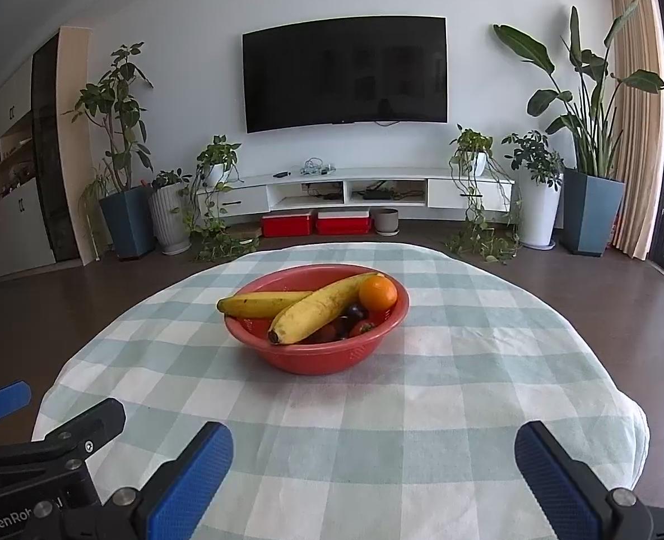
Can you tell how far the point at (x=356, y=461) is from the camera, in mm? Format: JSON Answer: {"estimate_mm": 226}
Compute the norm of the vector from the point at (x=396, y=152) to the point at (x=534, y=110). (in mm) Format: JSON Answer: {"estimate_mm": 967}
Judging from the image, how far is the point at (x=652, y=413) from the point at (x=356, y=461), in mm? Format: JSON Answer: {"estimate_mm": 1139}
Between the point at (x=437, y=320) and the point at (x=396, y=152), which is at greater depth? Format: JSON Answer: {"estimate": "point at (x=396, y=152)"}
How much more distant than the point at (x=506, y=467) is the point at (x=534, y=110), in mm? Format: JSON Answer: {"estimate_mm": 1252}
